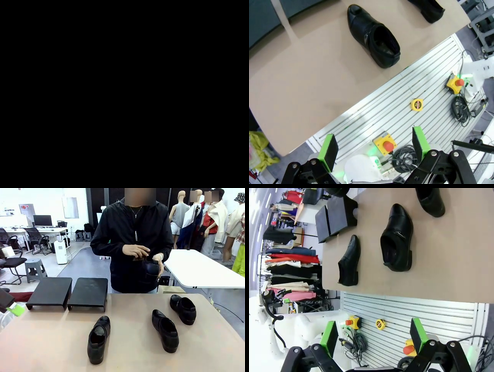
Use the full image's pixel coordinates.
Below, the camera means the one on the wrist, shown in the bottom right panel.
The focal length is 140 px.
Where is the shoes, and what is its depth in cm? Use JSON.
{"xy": [349, 260], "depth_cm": 67.7}
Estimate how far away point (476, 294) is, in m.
0.308
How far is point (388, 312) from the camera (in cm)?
75.3
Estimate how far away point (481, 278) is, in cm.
29.6
